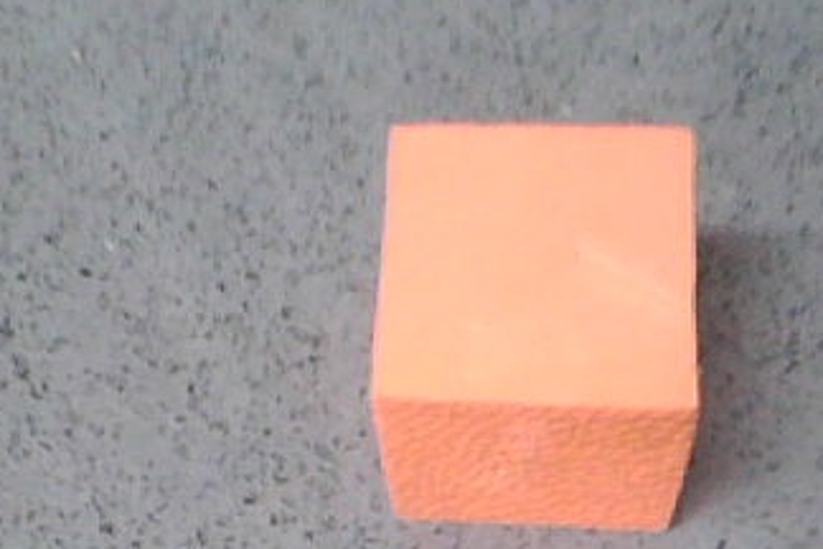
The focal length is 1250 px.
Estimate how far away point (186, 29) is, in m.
0.344
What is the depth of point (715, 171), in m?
0.314
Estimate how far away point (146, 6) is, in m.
0.349
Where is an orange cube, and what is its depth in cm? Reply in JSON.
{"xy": [534, 329], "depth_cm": 22.6}
